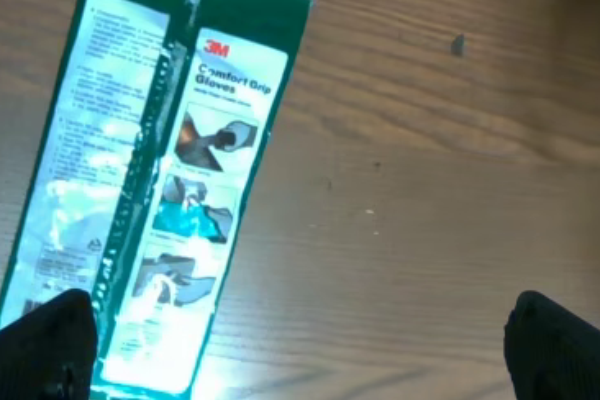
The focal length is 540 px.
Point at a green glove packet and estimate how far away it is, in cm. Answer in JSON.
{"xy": [163, 164], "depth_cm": 33.7}
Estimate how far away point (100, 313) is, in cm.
34.2
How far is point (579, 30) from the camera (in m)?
0.42
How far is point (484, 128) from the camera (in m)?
0.41
